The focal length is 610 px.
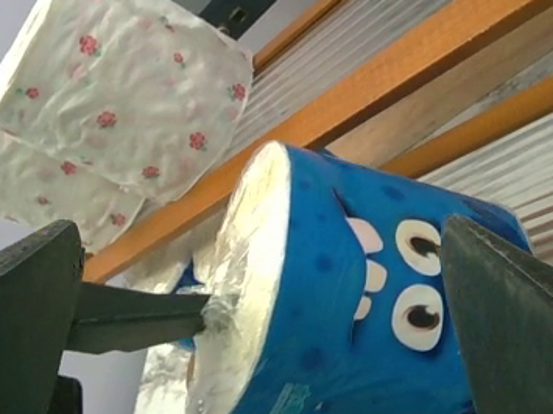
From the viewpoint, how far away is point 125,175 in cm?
33.6

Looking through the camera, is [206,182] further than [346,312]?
Yes

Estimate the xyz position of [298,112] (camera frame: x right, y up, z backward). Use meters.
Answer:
(0.010, 0.043, -0.277)

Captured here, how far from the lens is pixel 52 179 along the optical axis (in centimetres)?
38.3

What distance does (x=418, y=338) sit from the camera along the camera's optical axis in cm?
19.6

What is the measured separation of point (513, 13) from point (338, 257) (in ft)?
0.320

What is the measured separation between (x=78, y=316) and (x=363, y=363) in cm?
9.3

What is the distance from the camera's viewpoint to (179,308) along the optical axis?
21.8 cm

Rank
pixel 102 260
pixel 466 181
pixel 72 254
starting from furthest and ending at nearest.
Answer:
pixel 466 181
pixel 102 260
pixel 72 254

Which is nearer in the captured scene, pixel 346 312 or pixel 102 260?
pixel 346 312

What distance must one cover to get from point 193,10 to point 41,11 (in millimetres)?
234

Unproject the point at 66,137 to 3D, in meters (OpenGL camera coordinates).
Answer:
(-0.107, 0.035, -0.310)

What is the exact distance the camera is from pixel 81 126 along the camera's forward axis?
0.305 meters

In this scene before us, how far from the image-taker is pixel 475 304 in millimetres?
122

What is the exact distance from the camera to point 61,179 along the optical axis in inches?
15.13

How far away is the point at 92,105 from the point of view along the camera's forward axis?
298 millimetres

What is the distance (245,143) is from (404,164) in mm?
144

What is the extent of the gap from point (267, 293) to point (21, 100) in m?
0.174

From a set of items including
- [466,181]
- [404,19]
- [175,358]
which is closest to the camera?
[404,19]

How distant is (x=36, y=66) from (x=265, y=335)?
17.9 cm

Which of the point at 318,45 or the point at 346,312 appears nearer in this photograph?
the point at 346,312

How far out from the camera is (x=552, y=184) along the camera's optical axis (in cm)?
51.5

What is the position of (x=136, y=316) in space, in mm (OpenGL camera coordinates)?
(-48, -37, -212)
